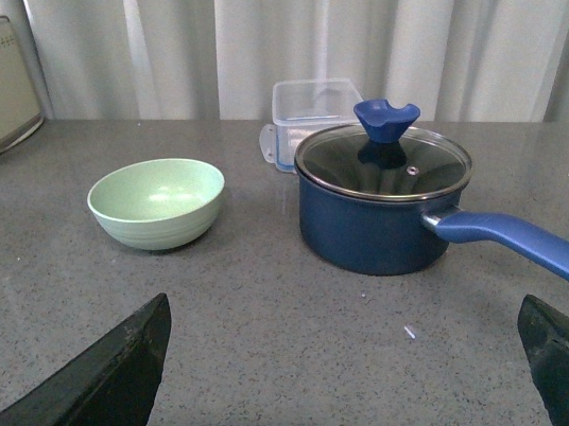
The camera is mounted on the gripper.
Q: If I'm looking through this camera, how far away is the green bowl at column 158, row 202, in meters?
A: Roughly 0.495 meters.
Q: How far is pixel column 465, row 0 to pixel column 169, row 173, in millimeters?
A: roughly 543 millimeters
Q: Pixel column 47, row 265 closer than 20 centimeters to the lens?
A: No
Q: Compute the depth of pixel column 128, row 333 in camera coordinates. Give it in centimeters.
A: Roughly 8.4 centimeters from the viewpoint.
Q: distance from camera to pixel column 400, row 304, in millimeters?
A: The camera is 363 millimeters from pixel column 400, row 304.
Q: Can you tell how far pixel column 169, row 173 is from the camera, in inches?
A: I'd say 19.6 inches.
